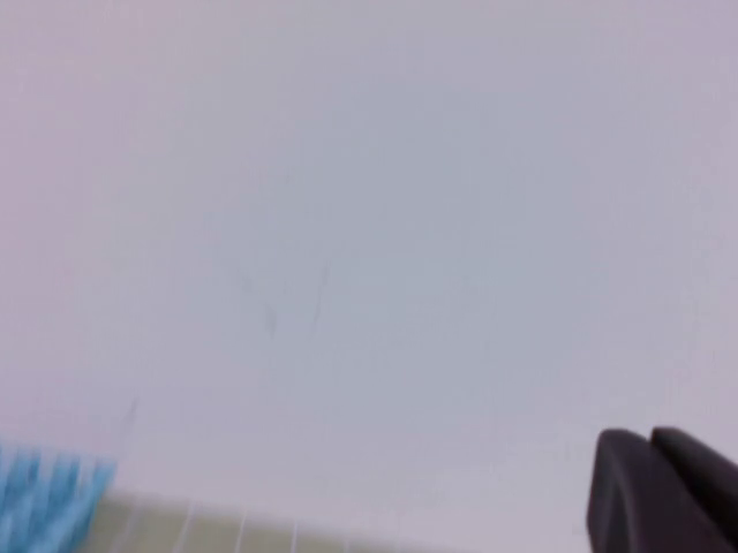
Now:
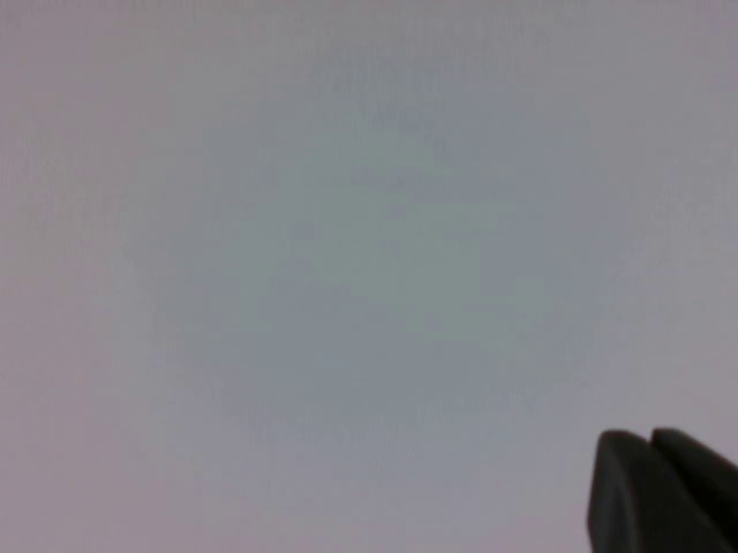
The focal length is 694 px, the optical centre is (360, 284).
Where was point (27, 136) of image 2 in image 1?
out of view
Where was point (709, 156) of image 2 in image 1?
out of view
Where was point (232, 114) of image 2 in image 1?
out of view
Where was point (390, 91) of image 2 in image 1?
out of view
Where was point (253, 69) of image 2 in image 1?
out of view
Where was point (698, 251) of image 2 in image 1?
out of view
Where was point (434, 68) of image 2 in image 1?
out of view
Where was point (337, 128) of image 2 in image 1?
out of view
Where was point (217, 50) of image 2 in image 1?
out of view
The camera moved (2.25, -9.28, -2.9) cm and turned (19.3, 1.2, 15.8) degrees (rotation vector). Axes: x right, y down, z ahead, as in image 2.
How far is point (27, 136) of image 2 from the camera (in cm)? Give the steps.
In image 1: out of view, so can't triangulate
Estimated depth: about 32.4 cm
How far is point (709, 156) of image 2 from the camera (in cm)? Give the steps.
In image 1: out of view, so can't triangulate
Estimated depth: about 30.6 cm
